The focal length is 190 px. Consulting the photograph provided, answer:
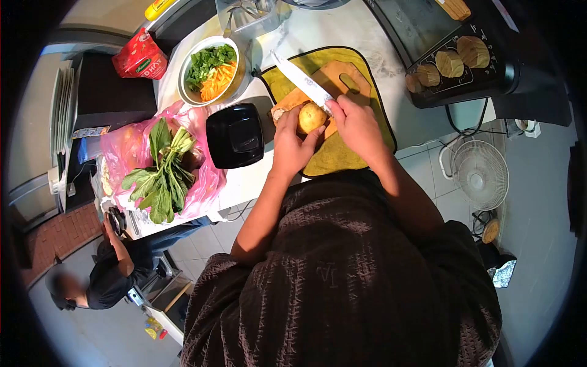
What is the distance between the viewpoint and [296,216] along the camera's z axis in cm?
33.3

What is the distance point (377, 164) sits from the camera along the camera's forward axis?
297 mm

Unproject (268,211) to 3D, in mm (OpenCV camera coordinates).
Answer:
(-54, 43, 360)

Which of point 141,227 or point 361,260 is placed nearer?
point 361,260

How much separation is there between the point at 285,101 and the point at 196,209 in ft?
1.233

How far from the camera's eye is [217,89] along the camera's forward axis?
36.8 cm

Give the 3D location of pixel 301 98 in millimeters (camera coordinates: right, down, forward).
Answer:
(11, -203, 384)

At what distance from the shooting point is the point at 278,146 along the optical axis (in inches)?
13.77

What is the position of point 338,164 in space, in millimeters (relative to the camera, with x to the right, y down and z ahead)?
(97, -57, 426)

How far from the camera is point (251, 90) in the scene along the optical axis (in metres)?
0.411

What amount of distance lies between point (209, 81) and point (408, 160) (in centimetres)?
151.4

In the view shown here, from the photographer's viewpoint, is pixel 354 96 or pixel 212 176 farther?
pixel 212 176

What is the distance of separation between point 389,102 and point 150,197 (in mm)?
634

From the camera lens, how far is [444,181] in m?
1.125

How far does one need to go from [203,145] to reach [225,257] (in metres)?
0.267

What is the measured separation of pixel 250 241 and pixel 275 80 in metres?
0.364

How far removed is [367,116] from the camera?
0.286 metres

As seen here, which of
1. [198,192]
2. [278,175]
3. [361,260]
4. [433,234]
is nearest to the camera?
[361,260]

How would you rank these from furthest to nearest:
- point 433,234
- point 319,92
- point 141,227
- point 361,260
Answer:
point 141,227 → point 319,92 → point 433,234 → point 361,260

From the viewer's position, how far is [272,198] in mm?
359

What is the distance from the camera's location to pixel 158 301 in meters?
1.640

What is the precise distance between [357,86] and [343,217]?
298 millimetres

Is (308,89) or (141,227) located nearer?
(308,89)
